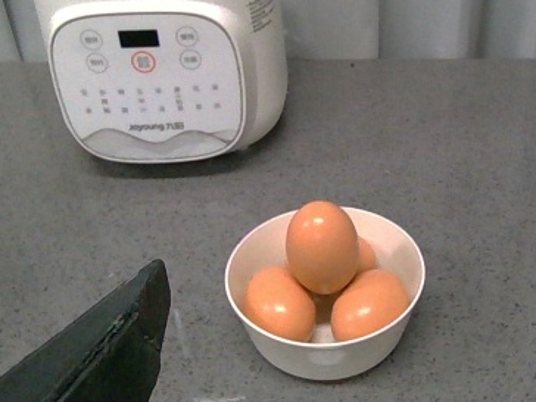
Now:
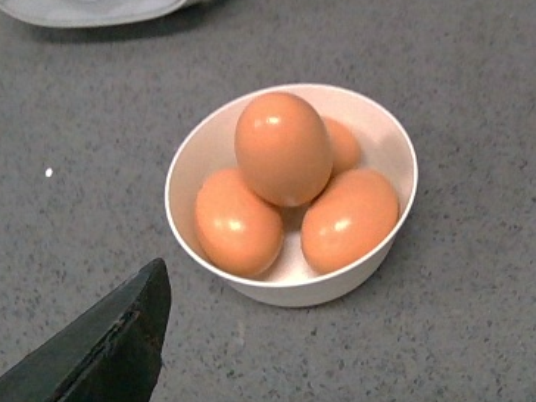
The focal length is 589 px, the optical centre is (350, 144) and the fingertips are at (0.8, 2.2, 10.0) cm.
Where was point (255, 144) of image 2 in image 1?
[302, 239]
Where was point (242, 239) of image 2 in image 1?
[283, 312]
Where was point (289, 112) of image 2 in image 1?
[331, 215]
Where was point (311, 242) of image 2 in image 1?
[340, 319]
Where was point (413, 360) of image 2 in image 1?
out of view
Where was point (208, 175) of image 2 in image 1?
[257, 270]
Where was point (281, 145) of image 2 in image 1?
[323, 240]
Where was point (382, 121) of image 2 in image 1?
[395, 235]
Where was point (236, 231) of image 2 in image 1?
[279, 307]
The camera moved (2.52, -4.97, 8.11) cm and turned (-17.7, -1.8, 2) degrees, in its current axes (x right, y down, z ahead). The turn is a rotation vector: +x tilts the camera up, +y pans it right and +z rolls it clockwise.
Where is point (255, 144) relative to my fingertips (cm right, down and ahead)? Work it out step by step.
In image 1: (302, 239)
Lens distortion: small
Without the rotation = (302, 239) rotated by (17.7, 1.8, -2) degrees = (321, 57)
Disparity in y = 57 - 144 = -87 px
Pixels from centre = 57 - 144 = -87 px
Depth = (focal length * move down - pixels from centre * move ahead) / disparity = (589 * (-4.97) - (-87) * 8.11) / (-87) = (-2927.33 - (-705.57)) / (-87) = -2221.76 / (-87) = 25.5 cm
Right of the camera = (x - centre x) * depth / focal length = (255 - 350) * 25.5 / 589 = -4.1 cm
Down from the camera = (y - centre y) * depth / focal length = (144 - 144) * 25.5 / 589 = 0.0 cm
From the fingertips = (right, down, depth) - fingertips = (-4.1, 0.0, 25.5) - (0.8, 2.2, 10.0) = (-4.9, -2.2, 15.5) cm
Is that point where the fingertips would close? no
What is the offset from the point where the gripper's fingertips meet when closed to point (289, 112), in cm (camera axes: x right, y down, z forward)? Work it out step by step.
In image 1: (331, 215)
Lens distortion: small
Without the rotation = (331, 215) rotated by (17.7, 1.8, -2) degrees = (349, 32)
Disparity in y = 32 - 112 = -80 px
Pixels from centre = 32 - 144 = -112 px
Depth = (focal length * move down - pixels from centre * move ahead) / disparity = (589 * (-4.97) - (-112) * 8.11) / (-80) = (-2927.33 - (-908.32)) / (-80) = -2019.01 / (-80) = 25.2 cm
Right of the camera = (x - centre x) * depth / focal length = (289 - 350) * 25.2 / 589 = -2.6 cm
Down from the camera = (y - centre y) * depth / focal length = (112 - 144) * 25.2 / 589 = -1.4 cm
From the fingertips = (right, down, depth) - fingertips = (-2.6, -1.4, 25.2) - (0.8, 2.2, 10.0) = (-3.4, -3.6, 15.2) cm
Is that point where the fingertips would close? no
